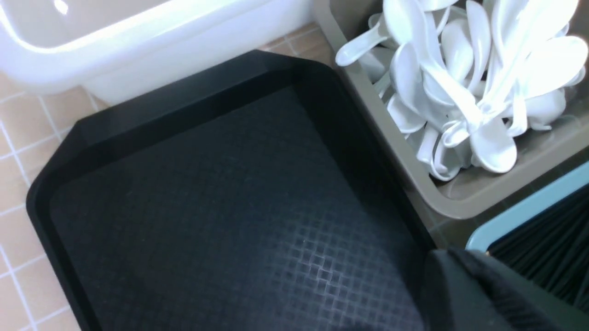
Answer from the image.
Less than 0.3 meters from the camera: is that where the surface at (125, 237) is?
No
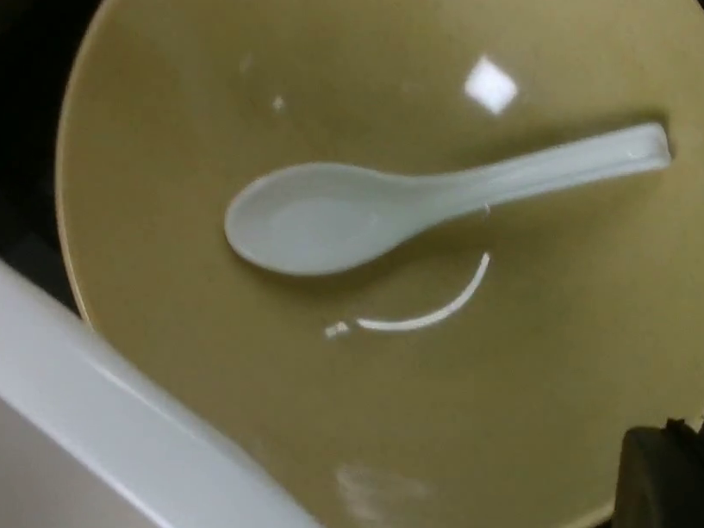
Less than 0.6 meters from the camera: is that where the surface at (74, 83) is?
Yes
